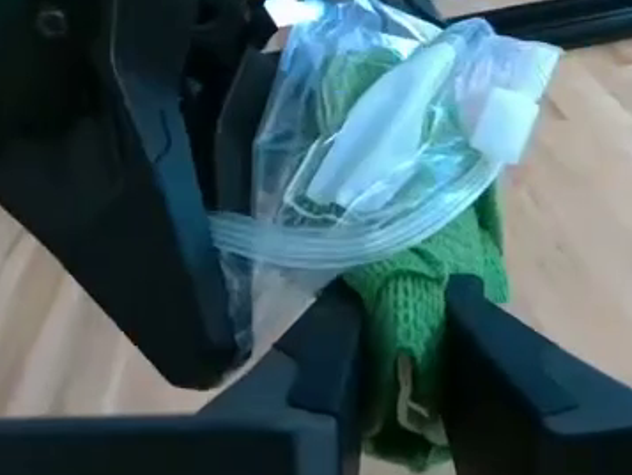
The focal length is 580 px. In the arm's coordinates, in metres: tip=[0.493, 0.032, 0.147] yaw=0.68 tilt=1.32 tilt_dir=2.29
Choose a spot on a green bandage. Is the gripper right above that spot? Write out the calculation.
Green bandage: pixel (434, 295)
Spot straight below the gripper: (401, 296)
Offset right in the image ≈ 0.006 m
Offset up in the image ≈ -0.014 m
Image right, in the arm's axes = (cos(yaw), sin(yaw)) = (cos(0.68), sin(0.68)) = (0.778, 0.629)
Image up, in the arm's axes = (-sin(yaw), cos(yaw)) = (-0.629, 0.778)
Move = offset right · image right + offset up · image up = 0.006 · (0.778, 0.629) + (-0.014) · (-0.629, 0.778) = (0.013, -0.007) m
New position = tip + move = (0.493, 0.032) + (0.013, -0.007) = (0.506, 0.025) m
Length of the move = √(0.013² + (-0.007)²) = 0.015 m
Lined up (within 0.02 m)? 0.015 < 0.02, so yes
